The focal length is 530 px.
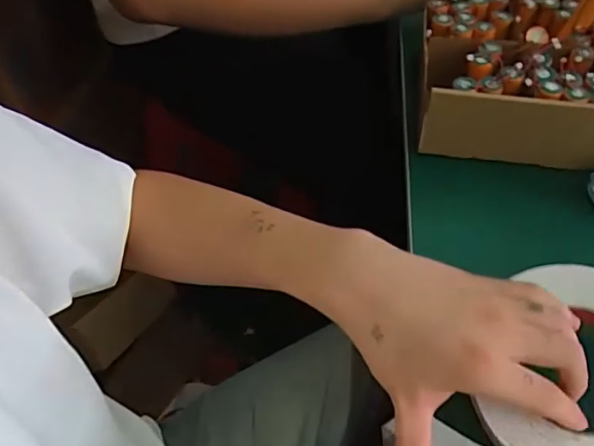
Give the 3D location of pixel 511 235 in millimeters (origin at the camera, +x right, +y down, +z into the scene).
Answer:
(216, 13, 511)

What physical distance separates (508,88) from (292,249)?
237 millimetres

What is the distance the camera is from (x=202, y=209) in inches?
15.33

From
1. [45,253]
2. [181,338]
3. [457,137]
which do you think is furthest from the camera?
[181,338]

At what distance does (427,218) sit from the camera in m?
0.539

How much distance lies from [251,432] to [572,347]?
0.342 metres

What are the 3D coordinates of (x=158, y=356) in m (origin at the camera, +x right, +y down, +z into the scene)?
(-0.229, 0.222, 0.927)

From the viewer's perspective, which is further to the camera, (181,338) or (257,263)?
(181,338)

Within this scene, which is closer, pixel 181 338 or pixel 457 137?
pixel 457 137

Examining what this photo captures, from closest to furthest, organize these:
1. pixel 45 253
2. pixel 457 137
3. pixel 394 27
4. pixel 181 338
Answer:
1. pixel 45 253
2. pixel 457 137
3. pixel 394 27
4. pixel 181 338

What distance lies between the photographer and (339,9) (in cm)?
61.0

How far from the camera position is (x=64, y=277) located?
0.339 m

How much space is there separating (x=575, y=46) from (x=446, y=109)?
0.487 feet

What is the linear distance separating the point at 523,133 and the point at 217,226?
27.1 cm

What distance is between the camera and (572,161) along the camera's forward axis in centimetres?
45.9

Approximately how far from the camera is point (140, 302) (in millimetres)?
765

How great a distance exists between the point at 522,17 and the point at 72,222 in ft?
1.432

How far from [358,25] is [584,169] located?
0.967 ft

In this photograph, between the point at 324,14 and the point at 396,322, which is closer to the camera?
the point at 396,322

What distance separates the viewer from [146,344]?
36.61 inches

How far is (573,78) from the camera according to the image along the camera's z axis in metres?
0.423

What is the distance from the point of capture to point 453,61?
44.5cm

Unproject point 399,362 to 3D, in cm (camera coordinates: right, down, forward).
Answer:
(5.6, 7.6, 28.7)
